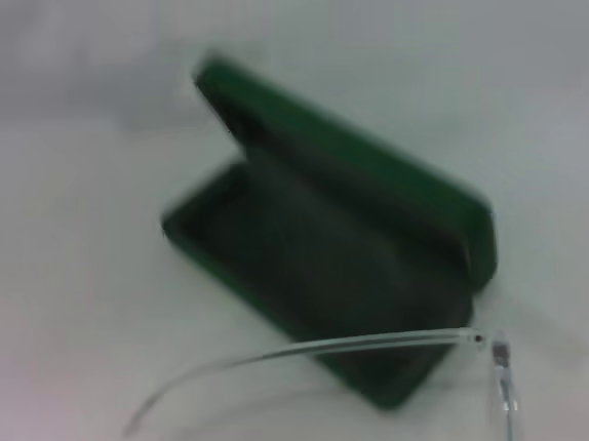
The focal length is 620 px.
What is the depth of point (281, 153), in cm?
32.5
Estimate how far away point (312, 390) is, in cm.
27.9
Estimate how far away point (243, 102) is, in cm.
28.3
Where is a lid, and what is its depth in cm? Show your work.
Location: (270, 122)
Endpoints: (196, 77), (496, 255)
Size in the image = sqrt((496 - 196)^2 + (255 - 77)^2) = 349 px
True size ≈ 16.2 cm
Depth = focal length * true size / size in the image = 620 * 16.2 / 349 = 28.8 cm
